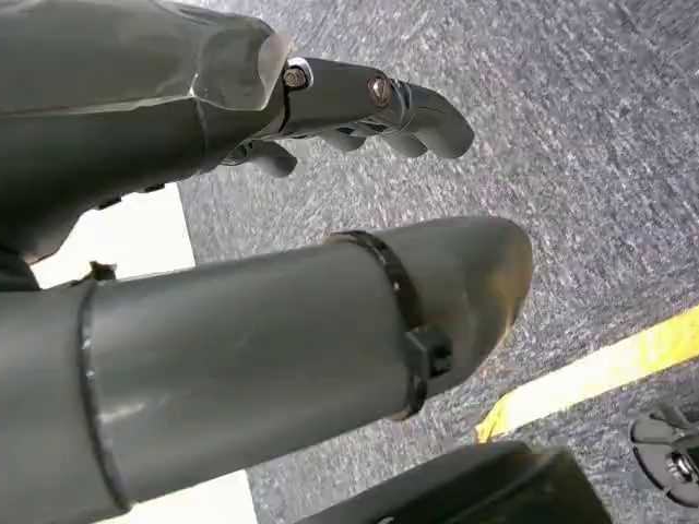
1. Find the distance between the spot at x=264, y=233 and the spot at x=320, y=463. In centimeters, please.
46.5 cm
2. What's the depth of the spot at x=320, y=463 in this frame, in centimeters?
85.2 cm
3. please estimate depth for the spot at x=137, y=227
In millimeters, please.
1185 mm
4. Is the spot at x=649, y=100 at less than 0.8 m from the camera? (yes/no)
yes
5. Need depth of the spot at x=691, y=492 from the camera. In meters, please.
0.445 m
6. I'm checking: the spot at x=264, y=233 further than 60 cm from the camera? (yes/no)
yes
